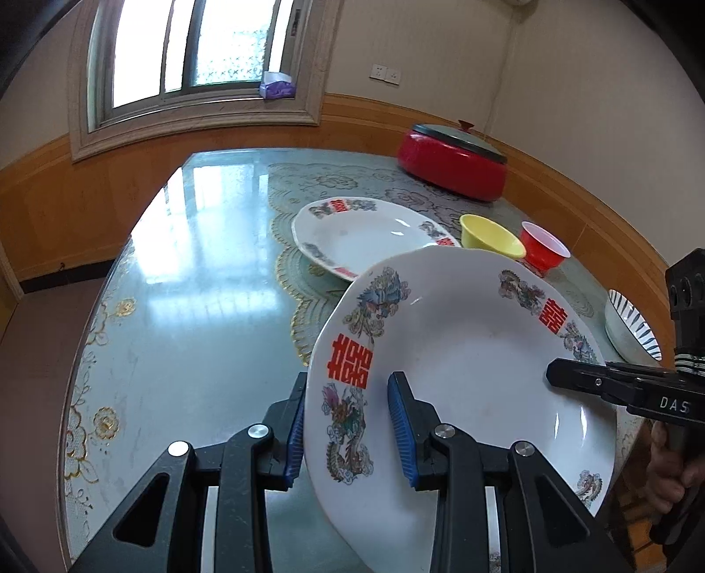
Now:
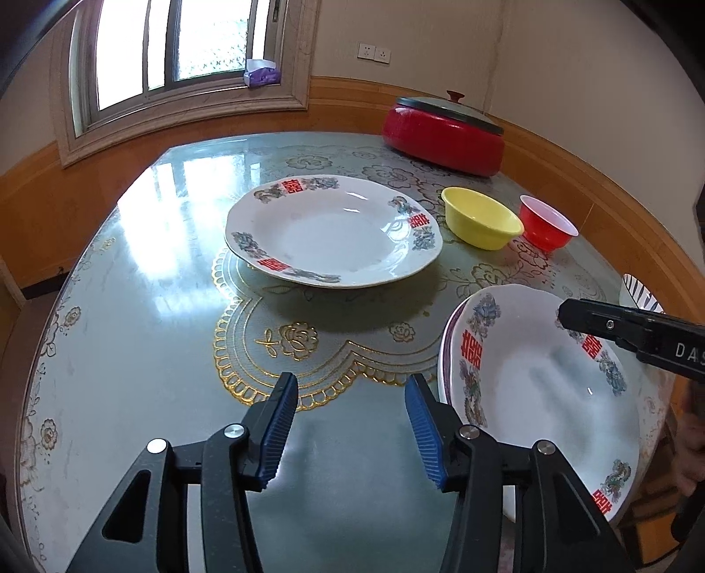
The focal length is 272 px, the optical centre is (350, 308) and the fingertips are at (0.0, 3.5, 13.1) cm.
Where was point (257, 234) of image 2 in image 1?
[320, 245]
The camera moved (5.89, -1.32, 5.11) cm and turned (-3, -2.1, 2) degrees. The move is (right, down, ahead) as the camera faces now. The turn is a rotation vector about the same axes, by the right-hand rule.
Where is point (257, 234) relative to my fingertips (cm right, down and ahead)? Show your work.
Match in image 1: (320, 245)
Lens distortion: too large to triangulate
Depth ≈ 22.7 cm
Right of the camera ≈ -8.4 cm
Down from the camera ≈ -6.6 cm
From the fingertips = (right, down, depth) - fingertips = (-8.4, -6.6, 22.7) - (0.0, 3.5, 13.1) = (-8.4, -10.1, 9.6) cm
If I closed now, would that point be between the fingertips? no
